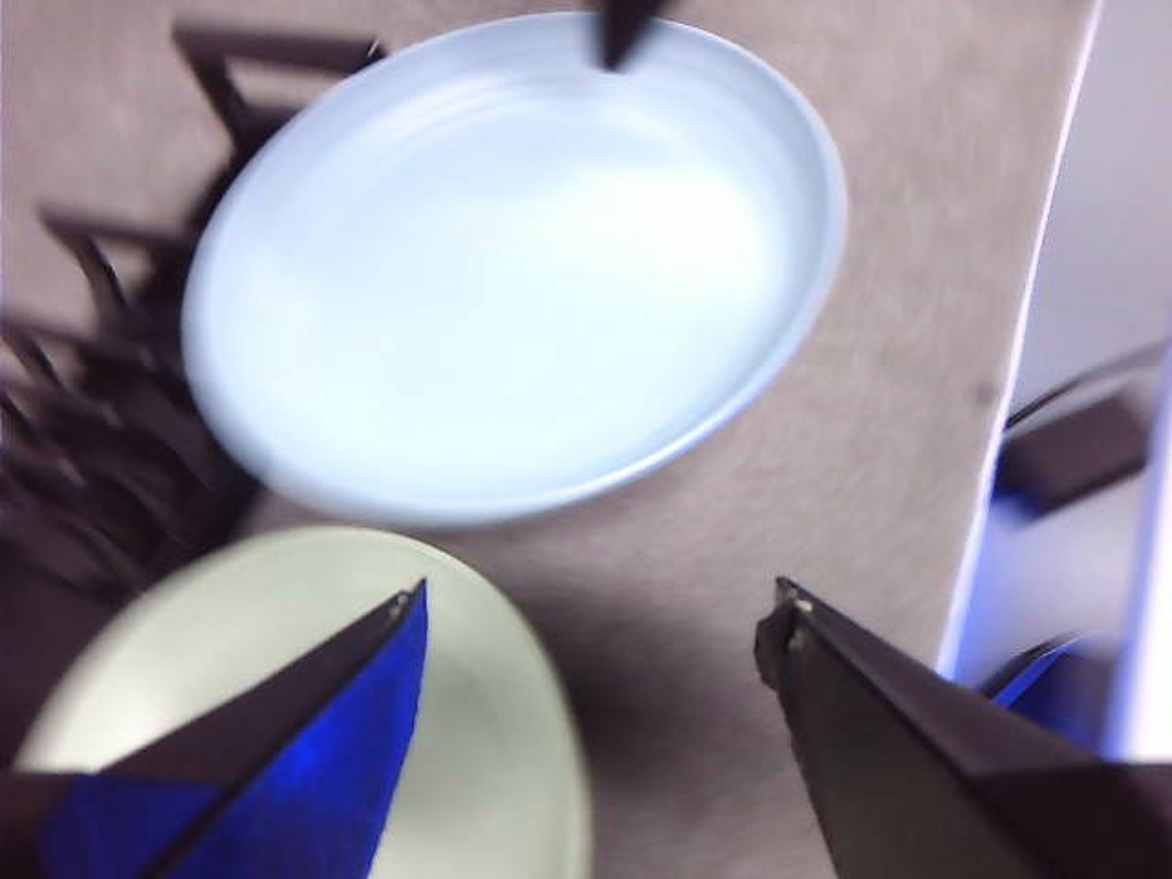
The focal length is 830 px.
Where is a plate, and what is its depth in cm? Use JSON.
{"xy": [510, 270], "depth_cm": 30.5}
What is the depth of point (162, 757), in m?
0.080
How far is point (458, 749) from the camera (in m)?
0.284
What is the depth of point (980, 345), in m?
0.304
